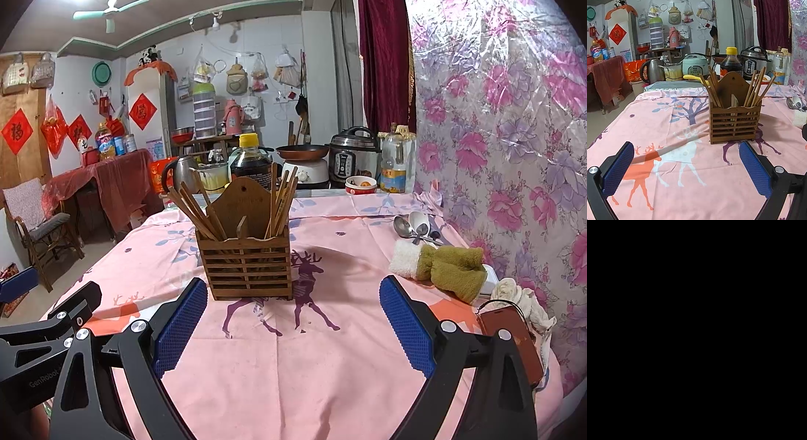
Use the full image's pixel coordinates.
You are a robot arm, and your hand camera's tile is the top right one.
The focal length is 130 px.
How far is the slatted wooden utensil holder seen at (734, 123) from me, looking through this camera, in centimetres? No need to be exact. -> Its depth is about 36 cm.
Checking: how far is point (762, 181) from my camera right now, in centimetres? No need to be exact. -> 7 cm, roughly.
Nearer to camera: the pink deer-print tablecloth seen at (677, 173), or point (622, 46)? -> The closer one is the pink deer-print tablecloth seen at (677, 173).
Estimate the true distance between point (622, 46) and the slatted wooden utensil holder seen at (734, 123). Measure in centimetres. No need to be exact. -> My estimate is 255 cm.
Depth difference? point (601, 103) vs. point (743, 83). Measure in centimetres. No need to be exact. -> That's about 118 cm.
